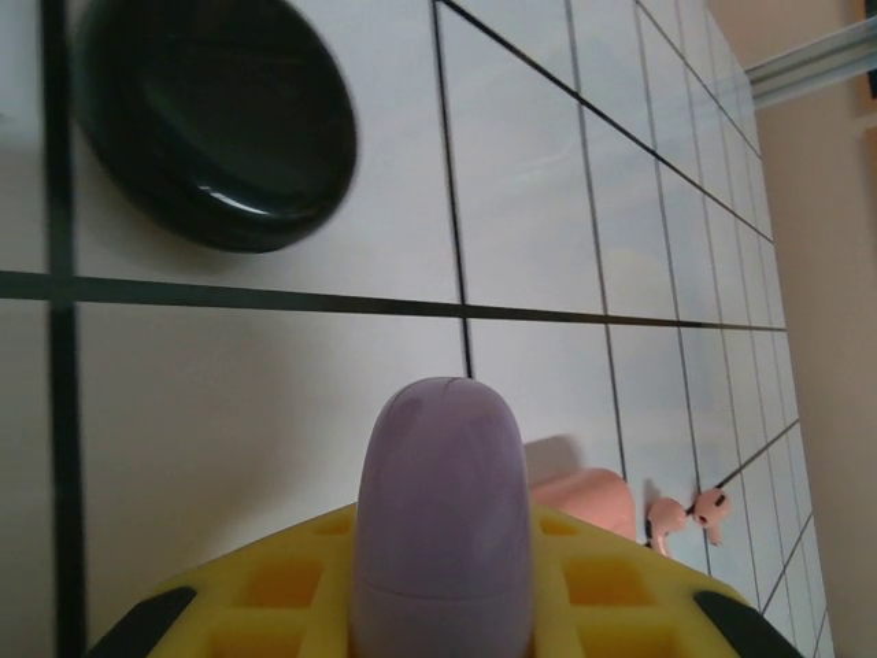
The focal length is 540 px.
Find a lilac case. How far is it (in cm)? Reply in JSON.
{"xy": [439, 521], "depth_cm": 5.7}
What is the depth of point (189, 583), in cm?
6.5
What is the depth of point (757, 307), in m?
0.492
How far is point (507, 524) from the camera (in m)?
0.060
